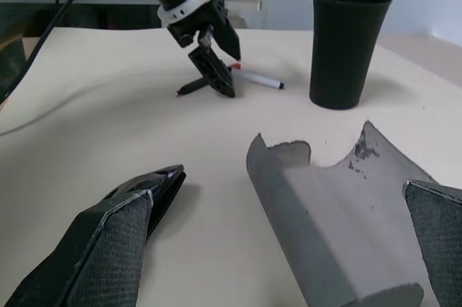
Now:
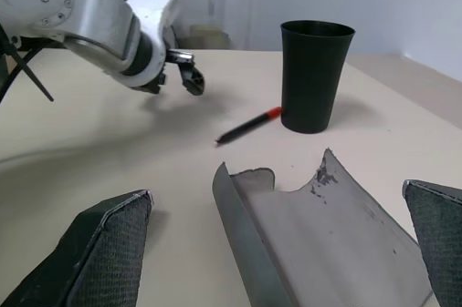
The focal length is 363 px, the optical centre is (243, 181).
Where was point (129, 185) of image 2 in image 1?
[158, 157]
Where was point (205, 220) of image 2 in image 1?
[240, 194]
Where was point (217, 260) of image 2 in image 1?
[256, 233]
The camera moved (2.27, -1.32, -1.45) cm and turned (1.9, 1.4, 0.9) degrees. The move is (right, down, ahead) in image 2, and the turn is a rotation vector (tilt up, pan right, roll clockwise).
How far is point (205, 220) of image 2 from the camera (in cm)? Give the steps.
Same point in image 1: (240, 194)
Lens distortion: small
Corrected for the turn = (240, 194) rotated by (-1.9, -1.4, -0.9) degrees = (231, 206)
Disparity in x = 231 - 205 = 26 px
Pixels from centre = 231 - 243 = -12 px
Depth = (focal length × move right - pixels from centre × move ahead) / disparity = (363 × 2.27 - (-12) × (-1.45)) / 26 = (824.01 - 17.4) / 26 = 806.61 / 26 = 31.0 cm
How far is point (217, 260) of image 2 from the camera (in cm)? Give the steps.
Same point in image 1: (256, 233)
Lens distortion: small
Corrected for the turn = (256, 233) rotated by (-1.9, -1.4, -0.9) degrees = (248, 245)
Disparity in x = 248 - 217 = 31 px
Pixels from centre = 248 - 243 = 5 px
Depth = (focal length × move right - pixels from centre × move ahead) / disparity = (363 × 2.27 - 5 × (-1.45)) / 31 = (824.01 - (-7.25)) / 31 = 831.26 / 31 = 26.8 cm
